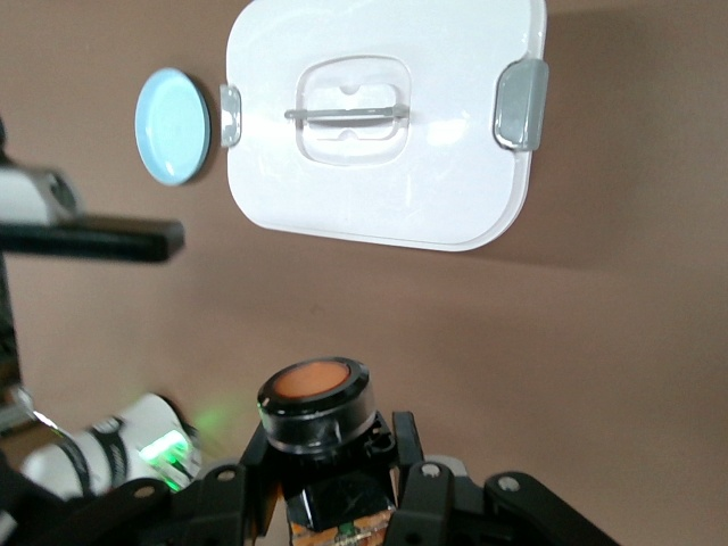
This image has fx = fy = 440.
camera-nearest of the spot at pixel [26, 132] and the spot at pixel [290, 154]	the spot at pixel [290, 154]
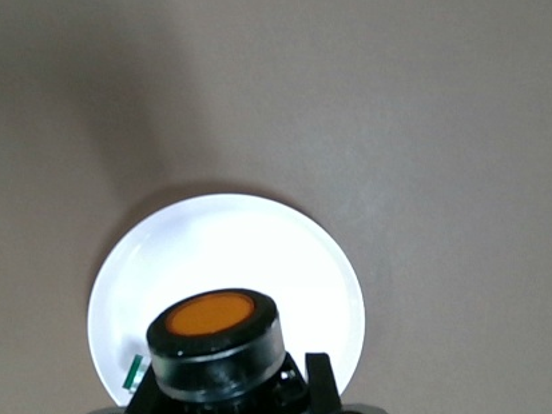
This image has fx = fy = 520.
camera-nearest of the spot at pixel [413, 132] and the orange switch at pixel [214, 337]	the orange switch at pixel [214, 337]
